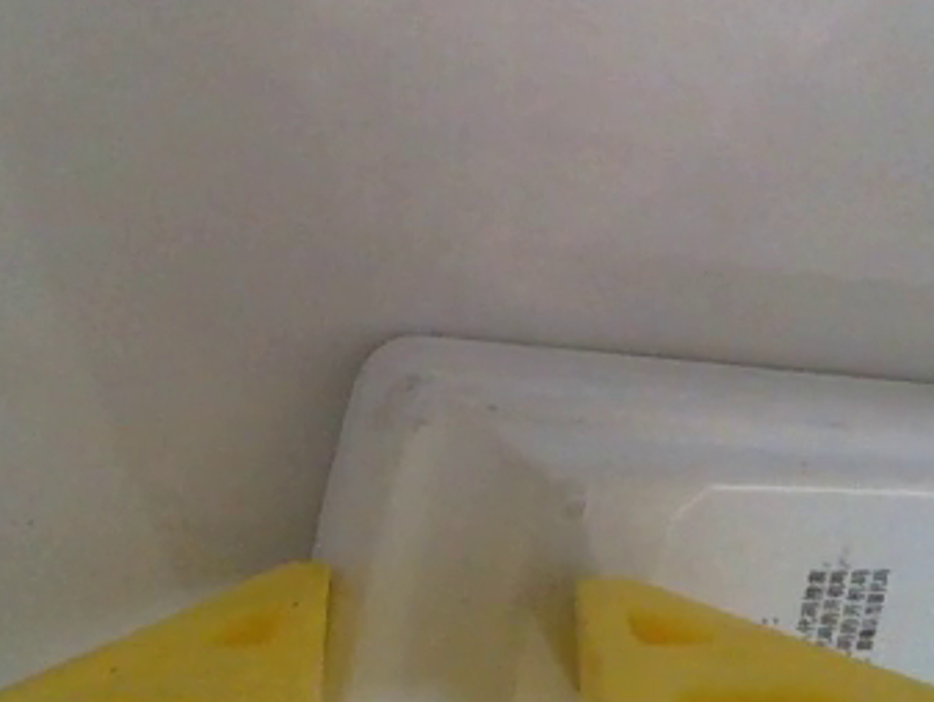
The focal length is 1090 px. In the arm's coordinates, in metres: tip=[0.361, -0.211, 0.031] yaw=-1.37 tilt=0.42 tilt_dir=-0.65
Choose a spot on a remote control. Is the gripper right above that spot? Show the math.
Remote control: at (885, 487)
Going straight down, the gripper lands at: (462, 629)
Gap right in the picture ≈ 0.040 m
Gap up in the picture ≈ 0.009 m
Picture right, in the arm's axes = (cos(yaw), sin(yaw)) = (cos(-1.37), sin(-1.37)) = (0.199, -0.980)
Picture up, in the arm's axes = (-sin(yaw), cos(yaw)) = (0.980, 0.199)
Move = gap right × picture right + gap up × picture up = 0.040 × (0.199, -0.980) + 0.009 × (0.980, 0.199) = (0.017, -0.037) m
Target = tip + move = (0.361, -0.211) + (0.017, -0.037) = (0.378, -0.248) m
Distance to move = √(0.017² + (-0.037)²) = 0.041 m
Lined up (within 0.02 m)? 0.041 ≥ 0.02, so no
